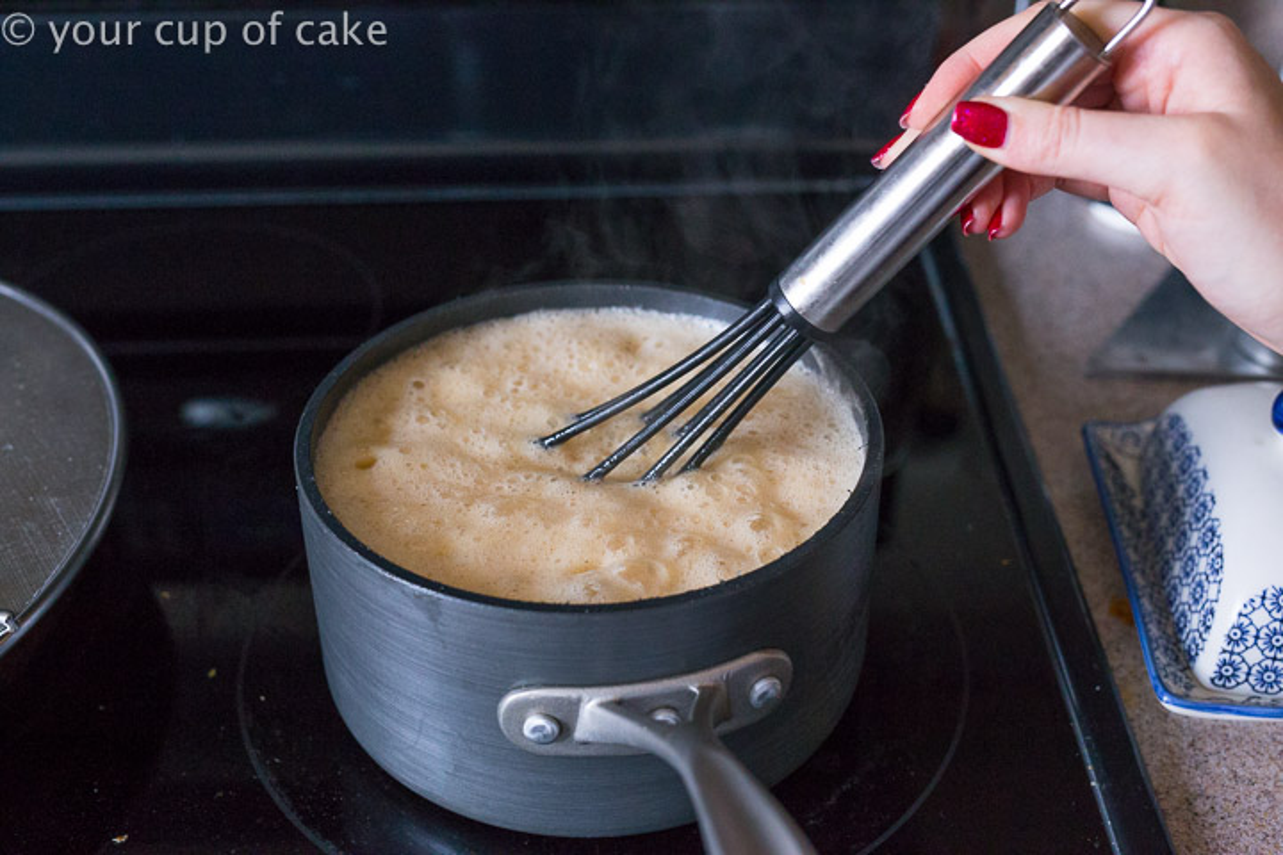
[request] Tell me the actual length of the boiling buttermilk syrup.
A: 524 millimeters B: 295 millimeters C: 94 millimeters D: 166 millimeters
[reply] D
